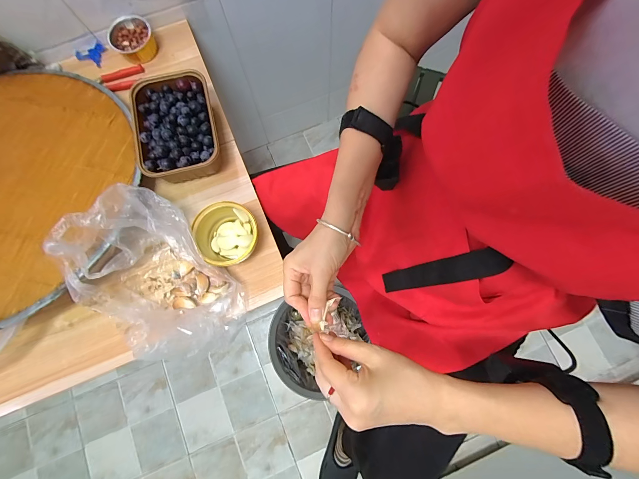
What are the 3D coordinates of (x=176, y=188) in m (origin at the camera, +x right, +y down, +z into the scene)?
(-0.251, -0.089, 0.492)

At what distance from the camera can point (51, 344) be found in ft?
1.441

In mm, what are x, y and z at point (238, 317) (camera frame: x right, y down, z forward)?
(-124, 120, 430)

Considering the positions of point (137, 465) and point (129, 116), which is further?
point (137, 465)

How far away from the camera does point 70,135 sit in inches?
18.11

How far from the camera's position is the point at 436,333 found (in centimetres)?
43.2

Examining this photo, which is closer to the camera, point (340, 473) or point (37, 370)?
point (37, 370)

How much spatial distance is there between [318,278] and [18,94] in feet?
2.067

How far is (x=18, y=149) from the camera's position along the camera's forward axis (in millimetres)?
451

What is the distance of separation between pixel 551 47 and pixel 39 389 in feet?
2.300

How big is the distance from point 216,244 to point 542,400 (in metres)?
0.434

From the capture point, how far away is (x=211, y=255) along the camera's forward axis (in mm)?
458

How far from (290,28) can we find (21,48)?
0.517 m

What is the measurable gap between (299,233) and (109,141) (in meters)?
0.351

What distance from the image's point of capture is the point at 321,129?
108.1 cm

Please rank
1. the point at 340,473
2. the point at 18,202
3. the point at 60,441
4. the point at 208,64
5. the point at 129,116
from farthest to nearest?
1. the point at 60,441
2. the point at 340,473
3. the point at 208,64
4. the point at 129,116
5. the point at 18,202

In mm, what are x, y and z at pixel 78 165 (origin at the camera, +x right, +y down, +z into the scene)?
(-381, -118, 445)

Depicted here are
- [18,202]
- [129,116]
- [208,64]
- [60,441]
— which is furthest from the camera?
[60,441]

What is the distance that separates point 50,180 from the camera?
437 mm

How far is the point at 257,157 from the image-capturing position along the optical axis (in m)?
1.069

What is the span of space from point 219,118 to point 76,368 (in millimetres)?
474

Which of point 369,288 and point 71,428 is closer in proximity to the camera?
point 369,288

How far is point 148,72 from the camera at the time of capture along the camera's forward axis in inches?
21.03
